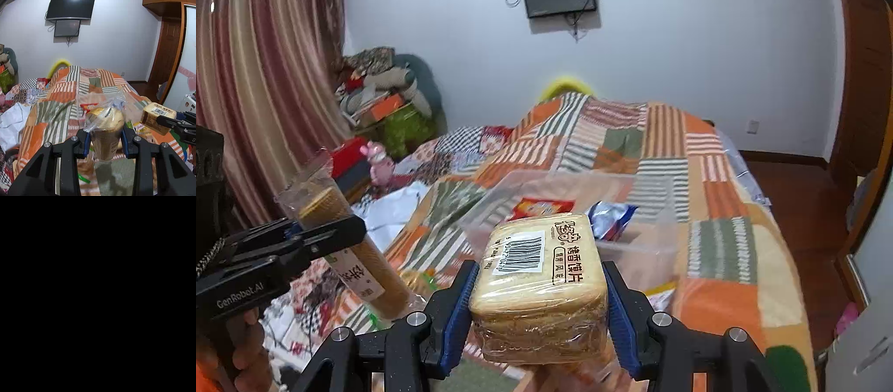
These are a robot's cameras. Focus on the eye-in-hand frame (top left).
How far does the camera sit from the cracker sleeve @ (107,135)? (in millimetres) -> Maybe 85 millimetres.
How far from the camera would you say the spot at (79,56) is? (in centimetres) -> Its depth is about 145.9 centimetres.
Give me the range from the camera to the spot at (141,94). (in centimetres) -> The depth is 182.4 centimetres.
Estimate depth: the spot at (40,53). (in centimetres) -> That's 117.7 centimetres.
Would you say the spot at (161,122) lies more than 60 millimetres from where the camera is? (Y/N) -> Y
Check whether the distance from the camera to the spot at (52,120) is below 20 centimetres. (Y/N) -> N
